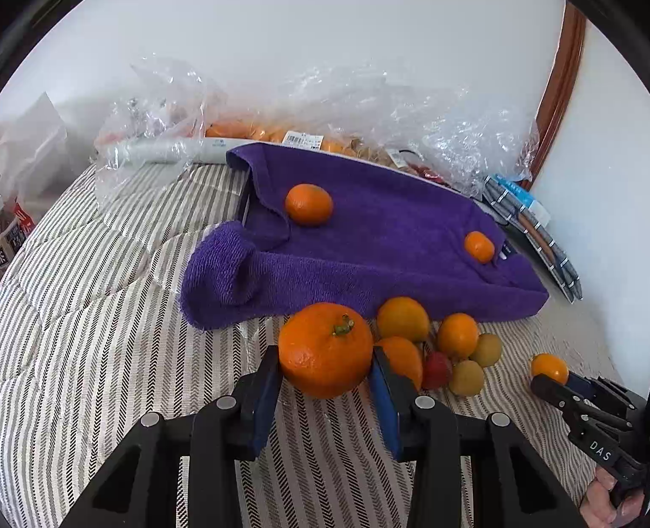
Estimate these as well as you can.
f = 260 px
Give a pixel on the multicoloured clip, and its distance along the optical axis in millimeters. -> I don't see any multicoloured clip in this image.
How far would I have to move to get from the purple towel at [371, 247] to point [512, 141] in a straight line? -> Just about 340 millimetres.
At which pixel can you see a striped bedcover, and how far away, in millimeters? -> [117, 331], 112 millimetres
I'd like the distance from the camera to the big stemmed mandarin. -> I'd say 97 millimetres.
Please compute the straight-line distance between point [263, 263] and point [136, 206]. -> Somewhere around 170 millimetres.
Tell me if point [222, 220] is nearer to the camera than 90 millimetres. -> No.
